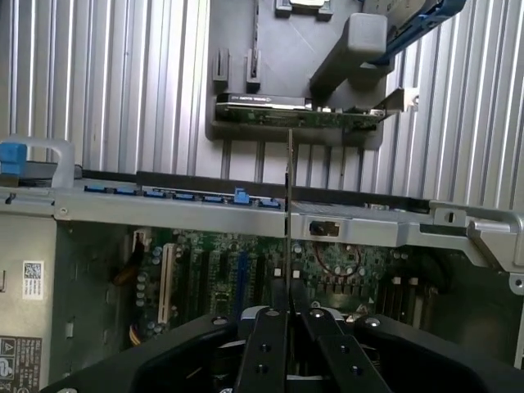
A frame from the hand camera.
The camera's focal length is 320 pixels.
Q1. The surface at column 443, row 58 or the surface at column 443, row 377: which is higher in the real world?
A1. the surface at column 443, row 377

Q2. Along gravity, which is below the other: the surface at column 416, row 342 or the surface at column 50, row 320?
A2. the surface at column 50, row 320

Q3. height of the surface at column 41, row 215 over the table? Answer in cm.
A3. 16.3 cm

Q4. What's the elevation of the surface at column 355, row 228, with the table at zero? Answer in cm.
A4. 16.6 cm

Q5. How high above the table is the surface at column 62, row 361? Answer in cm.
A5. 14.0 cm

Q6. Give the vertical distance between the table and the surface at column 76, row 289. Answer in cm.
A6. 12.6 cm

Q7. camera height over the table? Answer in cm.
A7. 37.2 cm

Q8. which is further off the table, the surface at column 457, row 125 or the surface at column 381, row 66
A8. the surface at column 381, row 66

